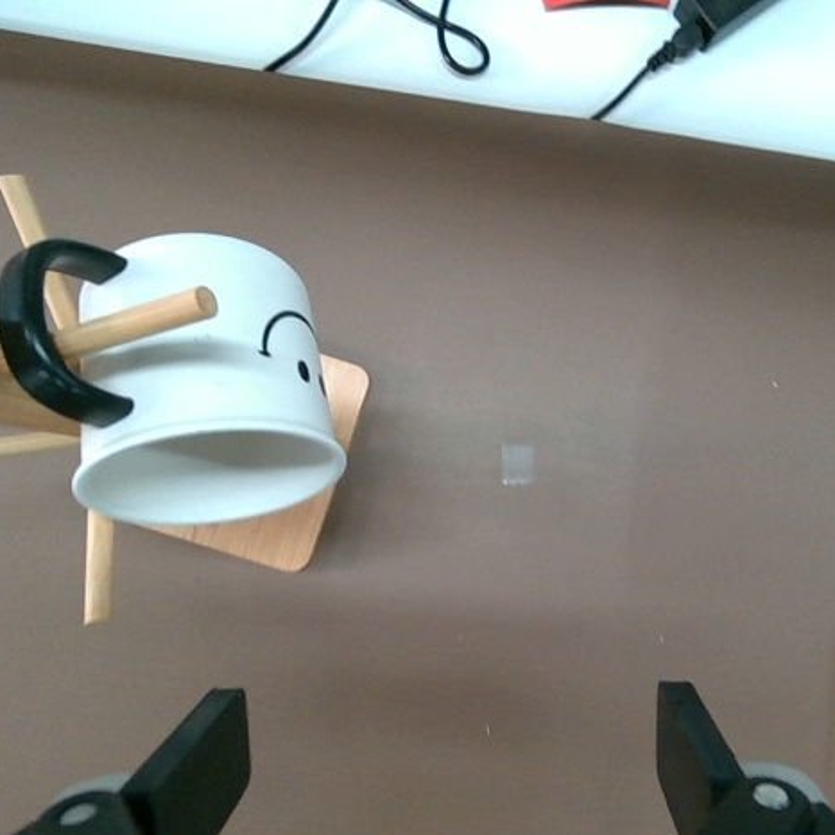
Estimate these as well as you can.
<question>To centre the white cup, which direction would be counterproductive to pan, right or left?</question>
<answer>Right.</answer>
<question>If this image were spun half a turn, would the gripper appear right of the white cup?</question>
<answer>No.</answer>
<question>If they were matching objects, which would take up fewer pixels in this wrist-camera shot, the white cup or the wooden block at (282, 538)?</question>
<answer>The wooden block.</answer>
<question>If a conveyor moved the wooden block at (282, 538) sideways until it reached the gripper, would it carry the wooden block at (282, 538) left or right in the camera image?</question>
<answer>Right.</answer>
